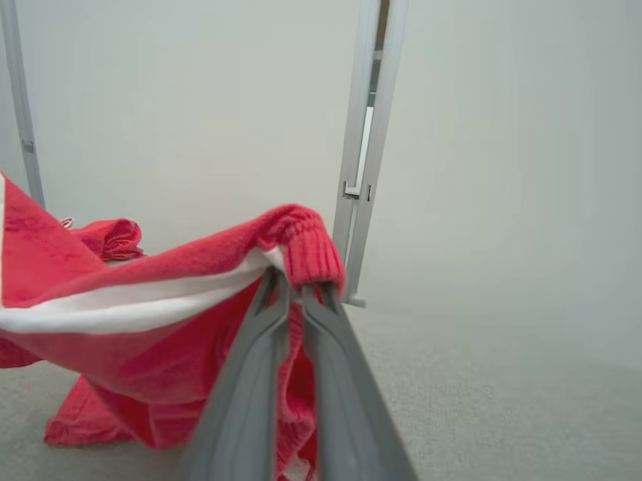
How far back from the lens is the garment at pixel (x=124, y=293)?
116 mm
Estimate the camera's range to the surface at (x=383, y=69).
650 mm
Which is at less depth: the surface at (x=10, y=382) or the surface at (x=598, y=174)?
the surface at (x=10, y=382)
